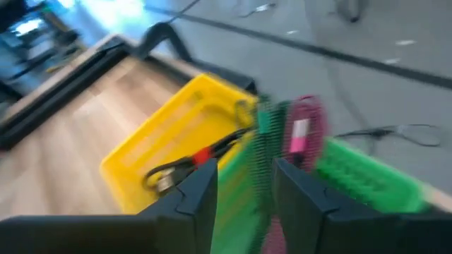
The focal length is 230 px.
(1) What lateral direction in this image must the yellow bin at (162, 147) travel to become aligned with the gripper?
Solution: Right.
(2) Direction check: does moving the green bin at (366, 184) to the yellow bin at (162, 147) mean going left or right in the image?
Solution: Left.
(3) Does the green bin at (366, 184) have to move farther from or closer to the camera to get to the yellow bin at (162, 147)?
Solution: Farther.
